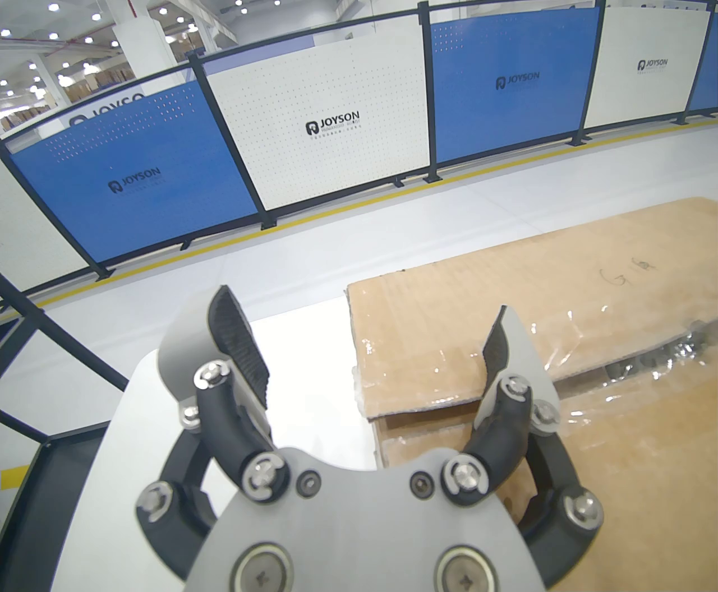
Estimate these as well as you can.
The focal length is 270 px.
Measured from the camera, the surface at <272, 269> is one hundred seventy-four centimetres away.
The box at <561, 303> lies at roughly fourteen centimetres from the camera.
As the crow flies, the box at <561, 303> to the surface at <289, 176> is two hundred twenty-five centimetres.
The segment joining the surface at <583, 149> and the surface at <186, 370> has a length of three hundred twenty-four centimetres.
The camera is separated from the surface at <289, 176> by two hundred six centimetres.
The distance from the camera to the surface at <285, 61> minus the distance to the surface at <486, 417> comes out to one hundred fifty-four centimetres.
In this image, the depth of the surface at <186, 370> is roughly eight centimetres.
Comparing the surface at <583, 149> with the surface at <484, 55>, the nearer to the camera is the surface at <484, 55>.
